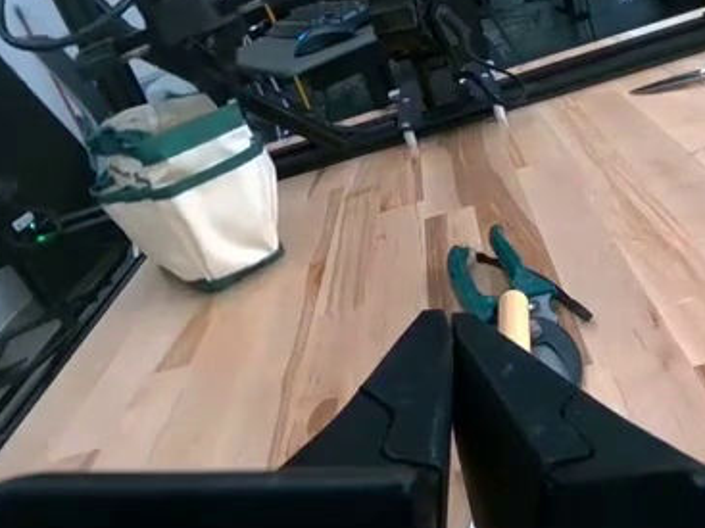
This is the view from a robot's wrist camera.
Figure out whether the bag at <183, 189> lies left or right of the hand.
left

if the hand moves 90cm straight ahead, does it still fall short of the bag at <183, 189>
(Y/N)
N

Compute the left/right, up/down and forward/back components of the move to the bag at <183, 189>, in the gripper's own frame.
18.1cm left, 9.0cm down and 37.4cm forward

